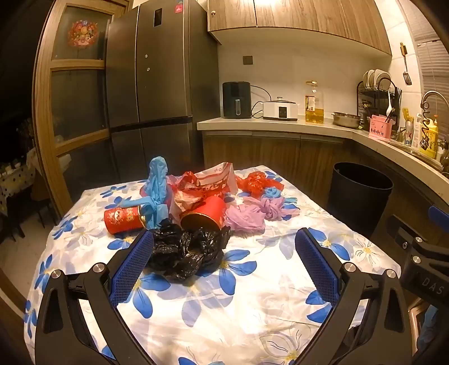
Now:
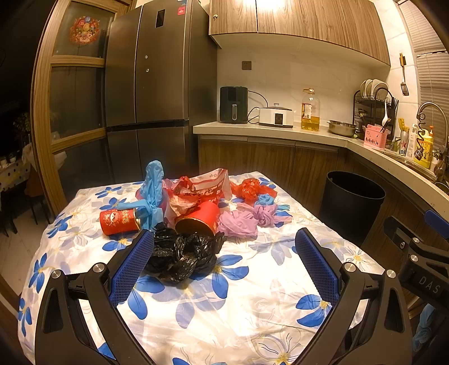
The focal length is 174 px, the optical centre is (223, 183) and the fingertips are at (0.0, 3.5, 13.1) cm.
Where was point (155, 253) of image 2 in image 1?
[159, 250]
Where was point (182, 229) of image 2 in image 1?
[187, 224]
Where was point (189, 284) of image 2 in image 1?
[195, 281]
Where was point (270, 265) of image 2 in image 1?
[278, 260]
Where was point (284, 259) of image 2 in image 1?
[293, 253]
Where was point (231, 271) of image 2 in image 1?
[238, 266]
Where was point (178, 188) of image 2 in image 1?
[183, 184]
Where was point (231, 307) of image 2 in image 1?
[239, 304]
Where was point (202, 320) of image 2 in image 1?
[209, 318]
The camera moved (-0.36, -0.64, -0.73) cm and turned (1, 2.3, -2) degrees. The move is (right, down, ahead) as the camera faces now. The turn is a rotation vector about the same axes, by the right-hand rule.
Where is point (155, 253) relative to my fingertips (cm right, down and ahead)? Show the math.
In image 1: (159, 250)
Lens distortion: too large to triangulate
Depth by eye ≈ 22.1 cm
Right of the camera ≈ -9.8 cm
Down from the camera ≈ 10.0 cm
Offset = (right, down, depth) − fingertips = (-9.8, 10.0, 22.1) − (0.0, 3.5, 13.1) = (-9.8, 6.5, 9.0) cm
Would closing now pinch that exact spot? no
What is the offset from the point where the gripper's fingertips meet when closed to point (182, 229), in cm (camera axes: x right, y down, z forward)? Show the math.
In image 1: (187, 224)
Lens distortion: small
With the camera's turn undone = (187, 224) rotated by (-1, -2.3, 2) degrees = (178, 226)
Shift in x = 178 − 182 = -4 px, too small to triangulate
Depth by eye ≈ 31.5 cm
Right of the camera ≈ -7.8 cm
Down from the camera ≈ 8.6 cm
Offset = (right, down, depth) − fingertips = (-7.8, 8.6, 31.5) − (0.0, 3.5, 13.1) = (-7.8, 5.1, 18.4) cm
Would closing now pinch that exact spot? no
